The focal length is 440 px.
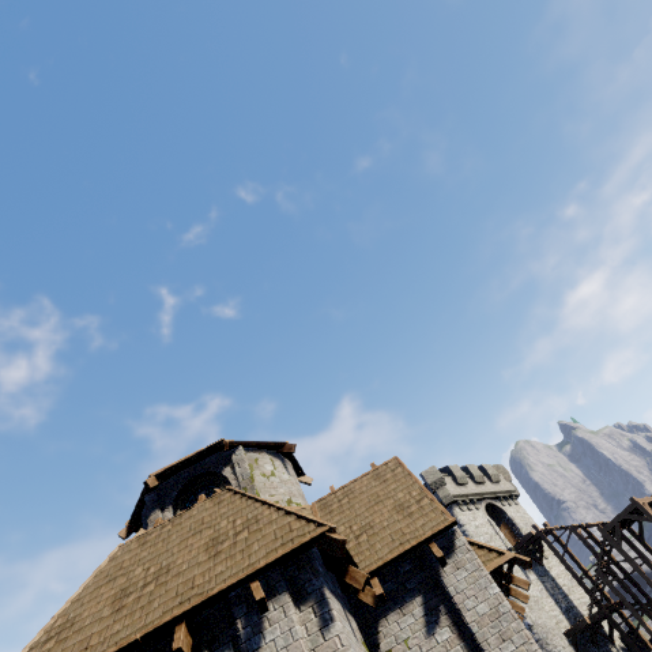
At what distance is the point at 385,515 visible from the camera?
36.5ft

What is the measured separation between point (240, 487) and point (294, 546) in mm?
6411

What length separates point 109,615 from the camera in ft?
26.3

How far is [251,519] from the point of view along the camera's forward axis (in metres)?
9.04

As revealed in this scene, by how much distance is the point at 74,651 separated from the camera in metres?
7.43

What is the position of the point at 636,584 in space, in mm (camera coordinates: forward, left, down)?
(28500, -21077, 18342)

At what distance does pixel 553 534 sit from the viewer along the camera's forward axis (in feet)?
109

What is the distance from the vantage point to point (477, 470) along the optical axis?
38.9 meters

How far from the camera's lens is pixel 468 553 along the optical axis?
31.6ft

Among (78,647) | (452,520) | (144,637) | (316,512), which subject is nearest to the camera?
(144,637)

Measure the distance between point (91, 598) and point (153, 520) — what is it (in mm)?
4346

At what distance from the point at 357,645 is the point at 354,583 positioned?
988mm

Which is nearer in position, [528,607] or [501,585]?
[501,585]

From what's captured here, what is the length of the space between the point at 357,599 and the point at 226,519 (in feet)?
11.6

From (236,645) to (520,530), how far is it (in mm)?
36171

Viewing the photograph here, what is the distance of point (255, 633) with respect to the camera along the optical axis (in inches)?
273

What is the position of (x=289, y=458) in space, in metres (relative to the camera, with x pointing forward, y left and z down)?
(15.89, 1.34, 5.32)

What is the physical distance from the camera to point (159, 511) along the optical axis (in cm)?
1338

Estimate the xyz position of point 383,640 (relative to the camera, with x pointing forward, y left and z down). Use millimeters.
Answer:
(9009, -1232, 6986)

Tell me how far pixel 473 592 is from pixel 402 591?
1.55m

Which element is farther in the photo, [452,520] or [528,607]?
[528,607]

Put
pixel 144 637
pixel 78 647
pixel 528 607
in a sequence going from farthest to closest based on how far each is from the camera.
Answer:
pixel 528 607 → pixel 78 647 → pixel 144 637
